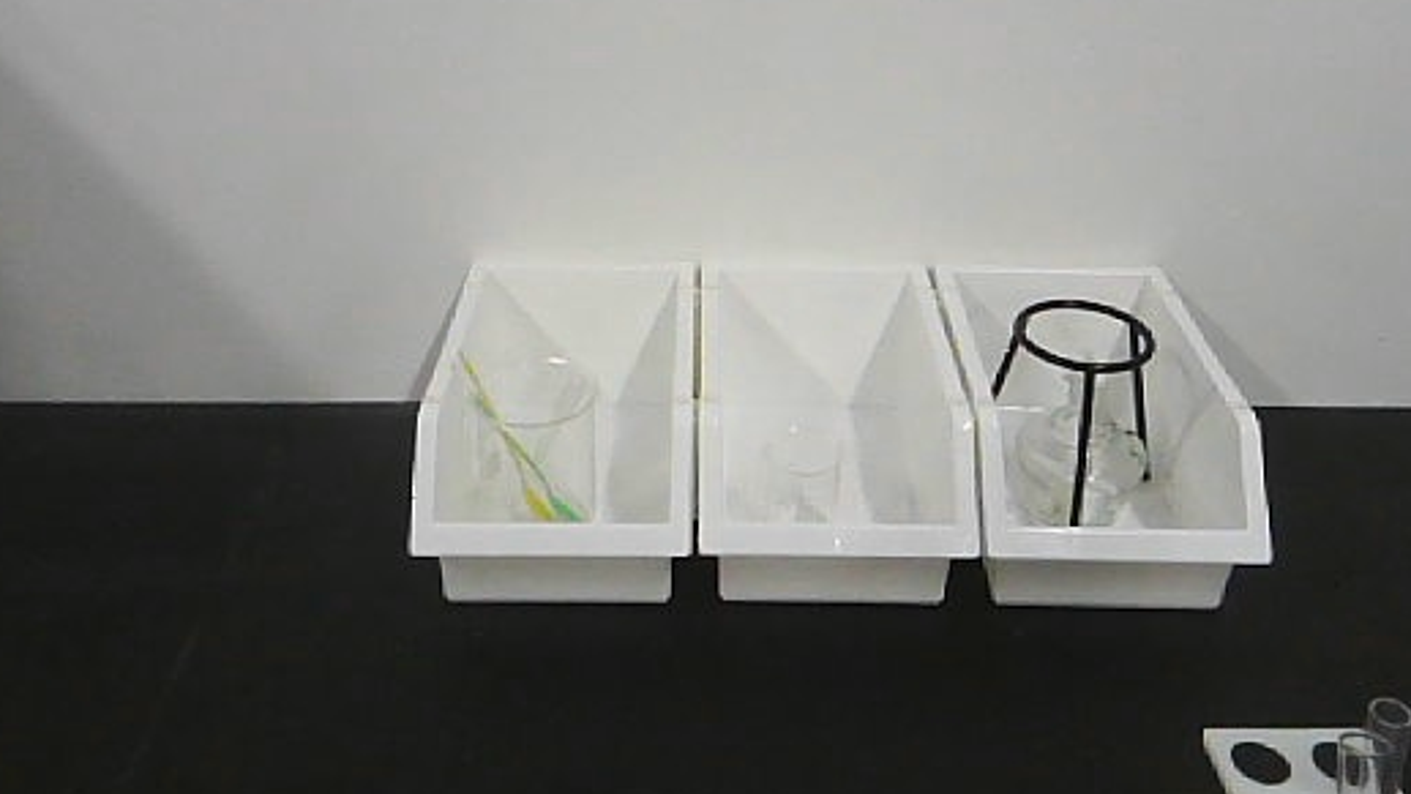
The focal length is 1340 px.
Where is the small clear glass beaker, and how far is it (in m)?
(801, 476), 0.875 m
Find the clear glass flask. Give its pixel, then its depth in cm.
(1046, 462), 87.5 cm
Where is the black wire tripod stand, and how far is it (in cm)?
(1073, 301), 91.0 cm
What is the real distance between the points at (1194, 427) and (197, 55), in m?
0.668
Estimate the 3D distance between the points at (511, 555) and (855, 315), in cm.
30.3
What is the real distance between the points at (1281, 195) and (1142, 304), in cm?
11.9
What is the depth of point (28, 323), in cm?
94.4
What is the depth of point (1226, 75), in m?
0.873
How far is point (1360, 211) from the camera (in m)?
0.907
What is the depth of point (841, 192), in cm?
89.8
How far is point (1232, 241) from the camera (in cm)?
92.0
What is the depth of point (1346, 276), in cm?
92.2
